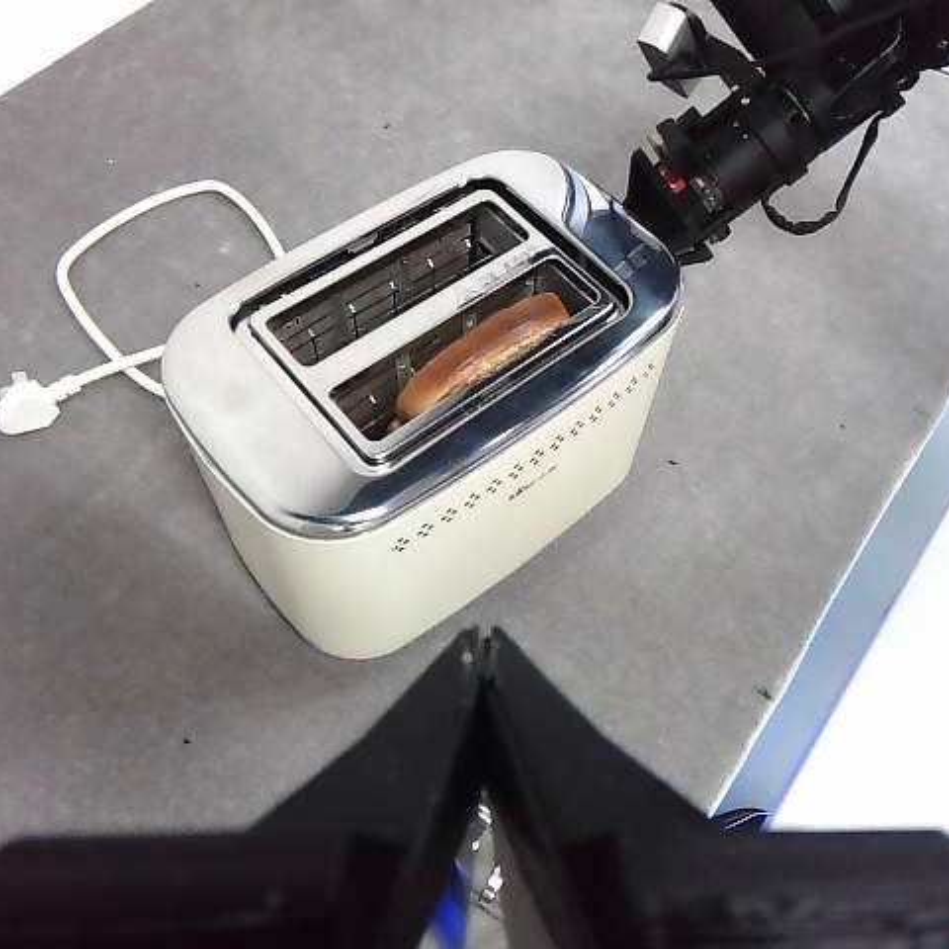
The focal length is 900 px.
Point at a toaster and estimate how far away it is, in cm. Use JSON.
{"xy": [372, 524], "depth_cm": 37.5}
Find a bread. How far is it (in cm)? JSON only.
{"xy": [513, 331], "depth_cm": 41.3}
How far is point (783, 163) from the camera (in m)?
0.518
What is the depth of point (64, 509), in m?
0.569
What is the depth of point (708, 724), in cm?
51.5
